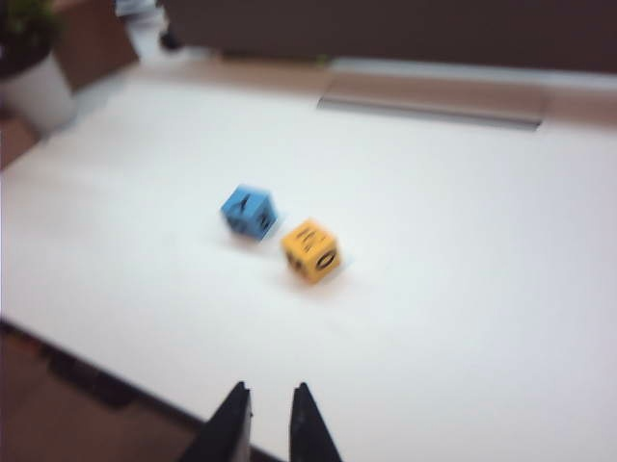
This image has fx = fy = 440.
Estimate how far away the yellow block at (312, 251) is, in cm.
53.8
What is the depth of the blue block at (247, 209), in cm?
59.5
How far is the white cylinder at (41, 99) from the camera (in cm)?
81.8
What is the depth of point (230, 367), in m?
0.48
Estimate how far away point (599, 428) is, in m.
0.38
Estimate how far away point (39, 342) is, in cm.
58.4
